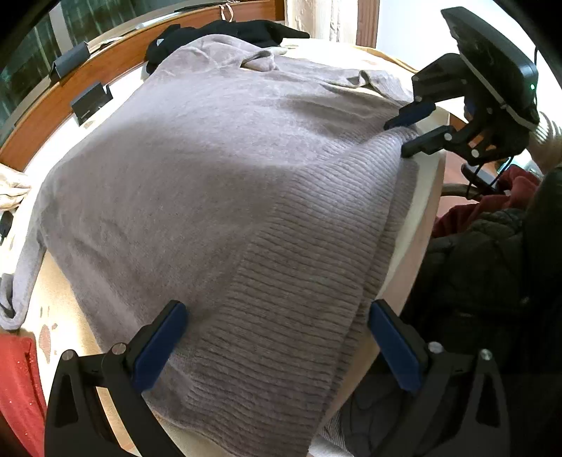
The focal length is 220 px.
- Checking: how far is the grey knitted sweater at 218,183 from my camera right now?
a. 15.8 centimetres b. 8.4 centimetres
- a
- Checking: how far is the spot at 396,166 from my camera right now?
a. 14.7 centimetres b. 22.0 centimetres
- a
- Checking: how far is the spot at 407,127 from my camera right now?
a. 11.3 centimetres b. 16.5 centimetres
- b
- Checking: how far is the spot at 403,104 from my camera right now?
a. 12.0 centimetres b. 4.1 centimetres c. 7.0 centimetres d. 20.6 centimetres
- d
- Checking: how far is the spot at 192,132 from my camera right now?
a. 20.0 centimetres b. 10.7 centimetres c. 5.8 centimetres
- a
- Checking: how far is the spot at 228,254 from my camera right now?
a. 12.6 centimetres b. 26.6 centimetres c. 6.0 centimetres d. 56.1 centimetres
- a
